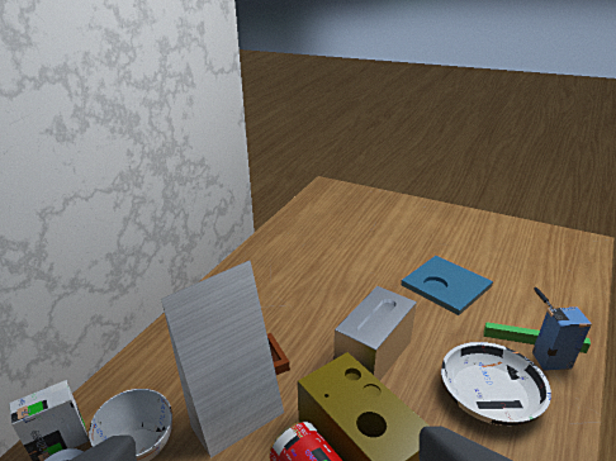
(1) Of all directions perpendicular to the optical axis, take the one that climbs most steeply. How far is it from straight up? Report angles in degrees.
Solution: Approx. 32 degrees
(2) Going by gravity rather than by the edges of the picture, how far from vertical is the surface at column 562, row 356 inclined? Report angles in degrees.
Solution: Approx. 0 degrees
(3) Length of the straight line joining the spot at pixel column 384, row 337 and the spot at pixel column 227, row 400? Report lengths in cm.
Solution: Approx. 18.3 cm
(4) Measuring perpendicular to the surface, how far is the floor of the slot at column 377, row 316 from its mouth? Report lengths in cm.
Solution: Approx. 0.6 cm
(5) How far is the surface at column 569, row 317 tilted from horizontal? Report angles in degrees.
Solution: Approx. 0 degrees
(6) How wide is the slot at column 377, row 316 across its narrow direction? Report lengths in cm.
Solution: Approx. 1.7 cm
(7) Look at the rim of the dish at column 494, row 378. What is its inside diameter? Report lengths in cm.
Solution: Approx. 10.2 cm
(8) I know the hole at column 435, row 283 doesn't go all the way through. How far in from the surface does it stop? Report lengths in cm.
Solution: Approx. 0.8 cm
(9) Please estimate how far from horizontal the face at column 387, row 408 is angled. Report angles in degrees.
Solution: Approx. 0 degrees
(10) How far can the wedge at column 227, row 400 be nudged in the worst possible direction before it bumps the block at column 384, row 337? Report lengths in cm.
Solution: Approx. 8.4 cm
